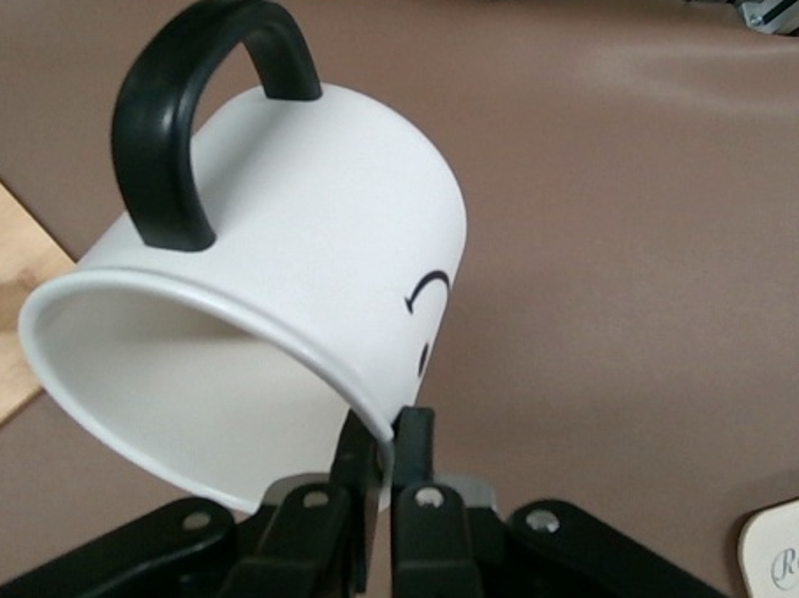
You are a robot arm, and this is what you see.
Input: Could you tell me the width of the cup?
Options: 77 millimetres | 275 millimetres | 146 millimetres | 41 millimetres
Output: 77 millimetres
Input: I need the length of the cup.
Options: 57 millimetres | 14 millimetres | 115 millimetres | 28 millimetres
Output: 115 millimetres
Input: What's the depth of the cup in this frame?
Options: 133 millimetres | 267 millimetres
Output: 133 millimetres
